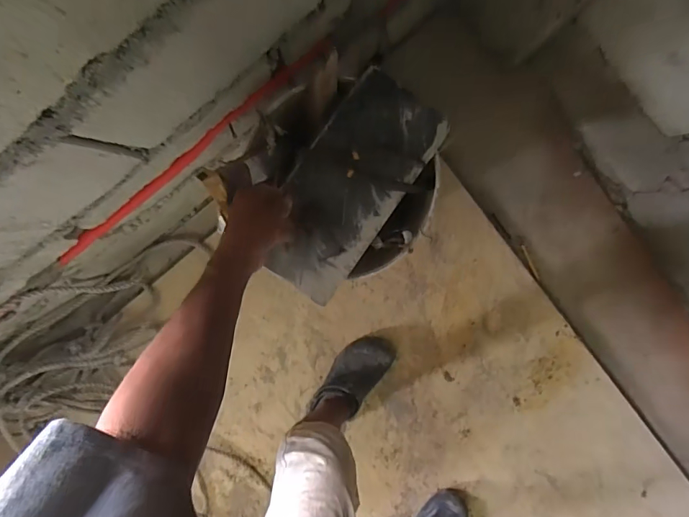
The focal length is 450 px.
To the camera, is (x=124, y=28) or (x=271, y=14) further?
(x=271, y=14)

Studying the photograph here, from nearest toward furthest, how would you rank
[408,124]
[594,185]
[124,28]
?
[124,28]
[408,124]
[594,185]

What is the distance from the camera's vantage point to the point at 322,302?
2.253 ft

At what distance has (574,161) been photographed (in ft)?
3.292

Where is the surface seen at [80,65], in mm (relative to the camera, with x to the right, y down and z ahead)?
(-227, -165, 385)

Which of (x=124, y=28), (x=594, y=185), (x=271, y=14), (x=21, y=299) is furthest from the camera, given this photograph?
(x=594, y=185)

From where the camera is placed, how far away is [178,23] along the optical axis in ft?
1.409

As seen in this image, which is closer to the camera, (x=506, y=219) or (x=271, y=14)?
(x=271, y=14)

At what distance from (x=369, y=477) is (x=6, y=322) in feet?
2.833

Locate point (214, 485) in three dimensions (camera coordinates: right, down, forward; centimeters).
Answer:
(-32.6, 57.2, 113.3)

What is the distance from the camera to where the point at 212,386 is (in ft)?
1.314

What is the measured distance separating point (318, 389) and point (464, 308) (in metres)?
0.392

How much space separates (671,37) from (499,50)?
0.341 metres

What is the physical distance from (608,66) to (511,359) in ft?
2.124

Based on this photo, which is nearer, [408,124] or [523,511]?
[408,124]

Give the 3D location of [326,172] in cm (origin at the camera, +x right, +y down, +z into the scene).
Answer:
(-2.6, -12.2, 64.1)

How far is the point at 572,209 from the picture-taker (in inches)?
40.62

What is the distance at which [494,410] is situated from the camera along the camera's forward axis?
109.2cm

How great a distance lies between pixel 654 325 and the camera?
3.537ft

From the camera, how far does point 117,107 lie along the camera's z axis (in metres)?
0.473

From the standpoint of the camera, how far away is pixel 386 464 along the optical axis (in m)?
1.120

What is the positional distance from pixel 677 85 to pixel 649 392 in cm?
77.2

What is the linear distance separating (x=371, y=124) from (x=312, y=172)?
0.348ft
